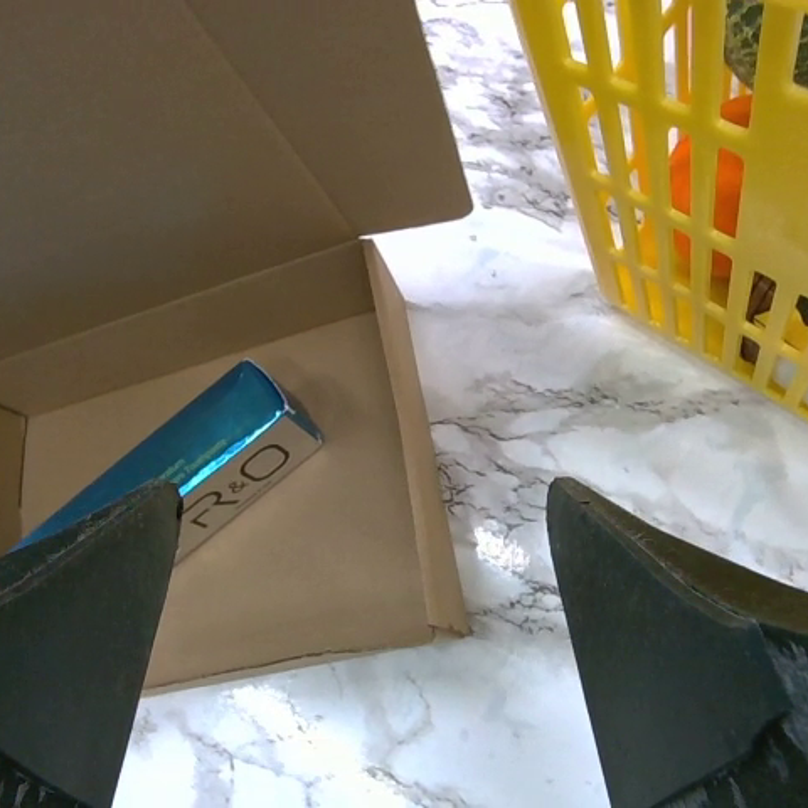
- Is the robot hand farther right than the yellow basket seen at 739,287? Return a boolean.
= False
- Would a leftward move of the gripper carry it away from the box seen at 115,197? Return a boolean.
= False
